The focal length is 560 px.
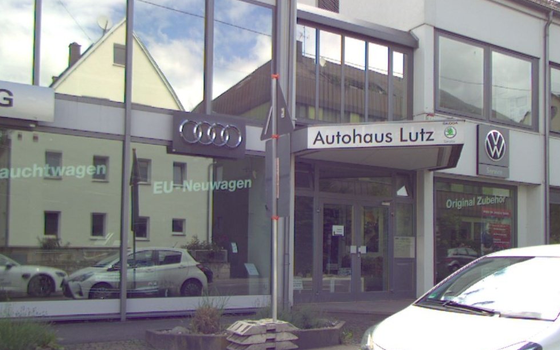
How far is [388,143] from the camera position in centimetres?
1063

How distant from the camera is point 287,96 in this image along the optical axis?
1136 cm

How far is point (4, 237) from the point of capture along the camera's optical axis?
22.0m

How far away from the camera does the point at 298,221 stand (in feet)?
54.7

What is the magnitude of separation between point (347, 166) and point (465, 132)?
299cm

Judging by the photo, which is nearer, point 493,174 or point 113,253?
point 113,253

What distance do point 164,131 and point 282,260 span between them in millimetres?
3241

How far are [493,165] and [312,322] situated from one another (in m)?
8.33

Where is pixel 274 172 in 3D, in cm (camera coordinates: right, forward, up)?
(-7, 719, 2)

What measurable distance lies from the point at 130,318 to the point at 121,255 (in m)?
1.00

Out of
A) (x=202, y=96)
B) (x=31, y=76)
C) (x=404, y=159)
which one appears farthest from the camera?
(x=404, y=159)

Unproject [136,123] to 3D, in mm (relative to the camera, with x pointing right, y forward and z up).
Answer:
(-2442, 9636, 831)

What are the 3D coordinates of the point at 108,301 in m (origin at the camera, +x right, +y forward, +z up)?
(-2.84, 9.10, -1.99)

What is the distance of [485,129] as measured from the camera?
14196 millimetres

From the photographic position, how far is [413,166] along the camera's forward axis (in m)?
13.2

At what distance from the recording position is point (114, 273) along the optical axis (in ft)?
32.9

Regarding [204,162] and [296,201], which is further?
[296,201]

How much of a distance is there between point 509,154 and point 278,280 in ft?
25.0

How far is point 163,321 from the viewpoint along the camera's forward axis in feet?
28.0

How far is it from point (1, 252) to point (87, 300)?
11.0 metres

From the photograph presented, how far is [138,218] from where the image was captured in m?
19.4

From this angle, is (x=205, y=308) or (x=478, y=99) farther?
(x=478, y=99)

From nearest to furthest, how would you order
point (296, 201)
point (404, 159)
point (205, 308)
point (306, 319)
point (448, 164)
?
point (205, 308) < point (306, 319) < point (404, 159) < point (448, 164) < point (296, 201)
